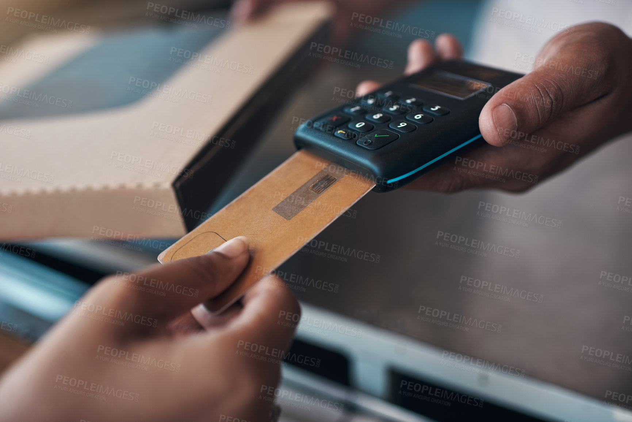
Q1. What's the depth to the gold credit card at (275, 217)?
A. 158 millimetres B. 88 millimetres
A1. A

